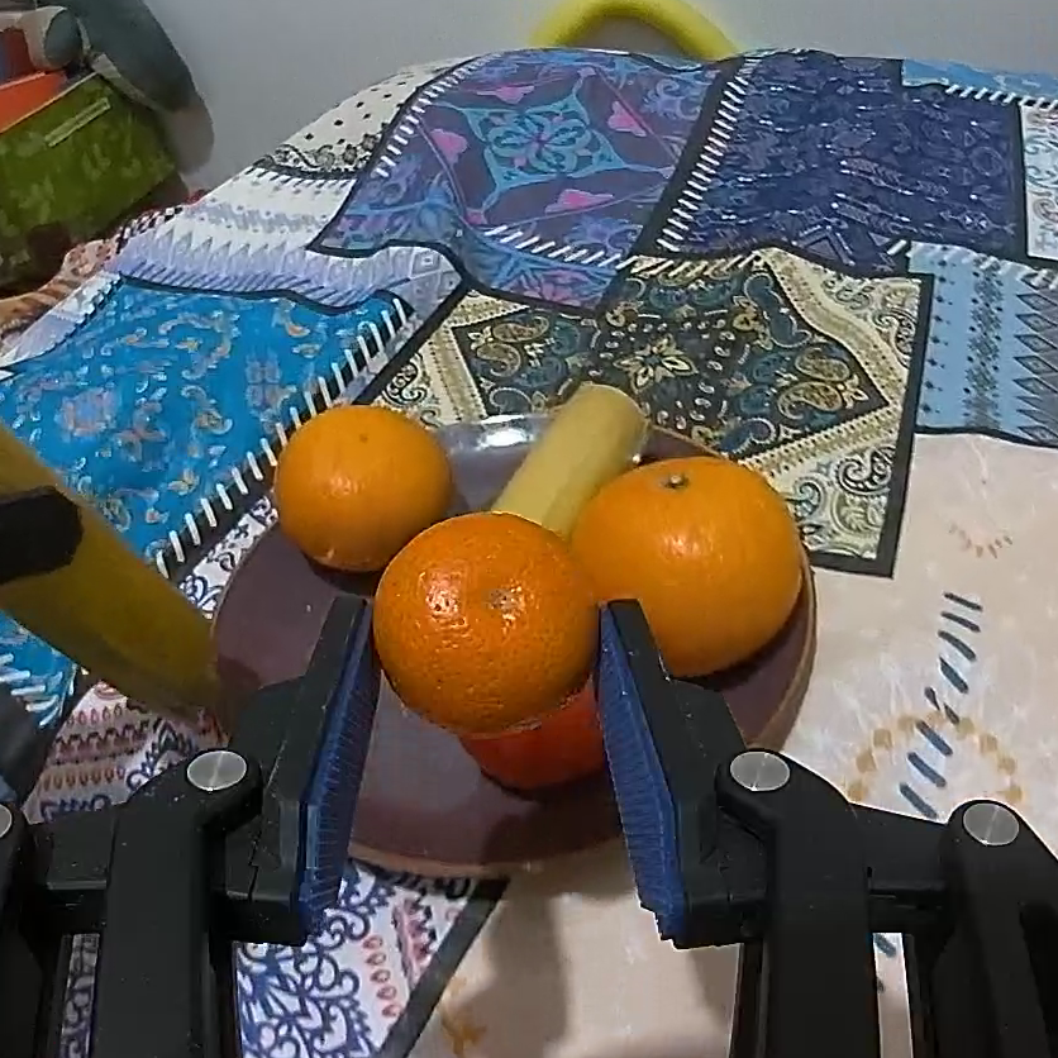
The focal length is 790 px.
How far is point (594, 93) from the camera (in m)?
0.51
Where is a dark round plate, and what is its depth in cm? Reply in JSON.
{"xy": [434, 815], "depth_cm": 19.2}
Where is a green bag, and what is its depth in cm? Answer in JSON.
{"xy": [55, 181], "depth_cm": 127.8}
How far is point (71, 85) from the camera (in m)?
1.30
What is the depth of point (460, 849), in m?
0.17
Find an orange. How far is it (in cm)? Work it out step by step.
Pixel: (484, 610)
Endpoints: (449, 519), (518, 725)
Span in the image = √((518 - 449)² + (725 - 519)²) = 217 px
Actual span ≈ 3.2 cm
Depth = focal length × actual span / span in the image = 790 × 3.2 / 217 = 11.6 cm
